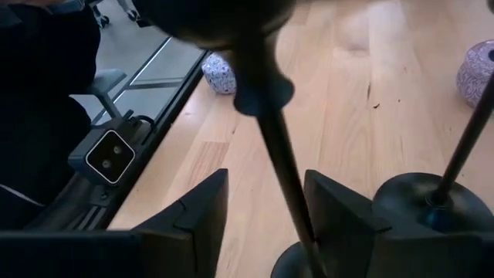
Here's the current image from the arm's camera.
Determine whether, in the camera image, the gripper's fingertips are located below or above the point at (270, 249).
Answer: Above.
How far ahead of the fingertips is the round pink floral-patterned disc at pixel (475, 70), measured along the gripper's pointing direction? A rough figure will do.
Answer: 4 inches.
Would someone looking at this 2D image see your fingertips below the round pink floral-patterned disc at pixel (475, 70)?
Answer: Yes.
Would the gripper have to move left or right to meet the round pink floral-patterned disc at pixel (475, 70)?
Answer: Right.
